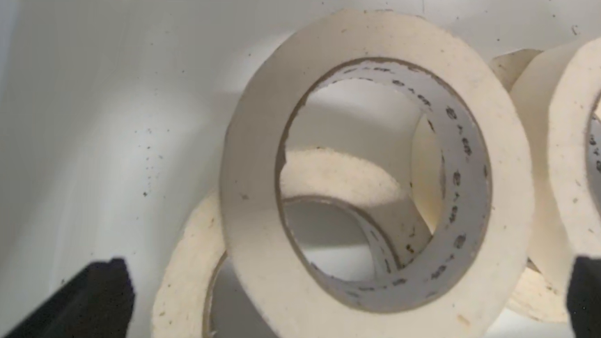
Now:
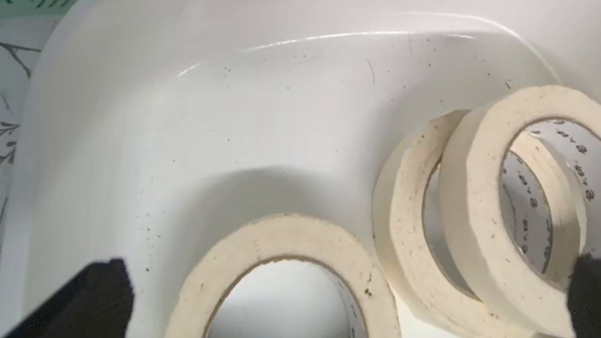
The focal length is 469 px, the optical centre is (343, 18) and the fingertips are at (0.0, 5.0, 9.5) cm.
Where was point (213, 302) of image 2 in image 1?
[224, 241]
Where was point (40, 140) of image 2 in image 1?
[12, 20]
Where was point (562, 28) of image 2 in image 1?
out of view
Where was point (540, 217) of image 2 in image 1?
out of view
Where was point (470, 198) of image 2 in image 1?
[551, 152]
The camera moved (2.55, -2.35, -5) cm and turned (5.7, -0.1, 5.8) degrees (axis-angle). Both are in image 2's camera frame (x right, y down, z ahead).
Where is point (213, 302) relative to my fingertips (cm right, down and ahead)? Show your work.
Match in image 1: (224, 241)
Lens distortion: small
Without the rotation = (224, 241) rotated by (-5.7, 0.1, -5.8) degrees = (245, 313)
Parallax in x = 245 − 213 = 32 px
Pixels from centre = 245 − 343 = -98 px
Depth = (focal length × move right − pixels from centre × move ahead) ÷ parallax = (469 × 2.55 − (-98) × (-5)) ÷ 32 = (1195.95 − 490) ÷ 32 = 705.95 ÷ 32 = 22.1 cm
Right of the camera ≈ -6.1 cm
Down from the camera ≈ 12.5 cm
From the fingertips = (right, down, depth) − fingertips = (-6.1, 12.5, 22.1) − (0.0, 5.0, 9.5) = (-6.1, 7.5, 12.6) cm
Is that point where the fingertips would close? no
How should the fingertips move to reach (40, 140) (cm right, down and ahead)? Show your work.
Match in image 1: (12, 20)
Lens distortion: small, but non-square pixels can throw off triangulation
Depth ≈ 18.4 cm
Right of the camera ≈ -11.9 cm
Down from the camera ≈ 4.5 cm
From the fingertips = (right, down, depth) − fingertips = (-11.9, 4.5, 18.4) − (0.0, 5.0, 9.5) = (-11.9, -0.5, 8.9) cm
Is that point where the fingertips would close? no
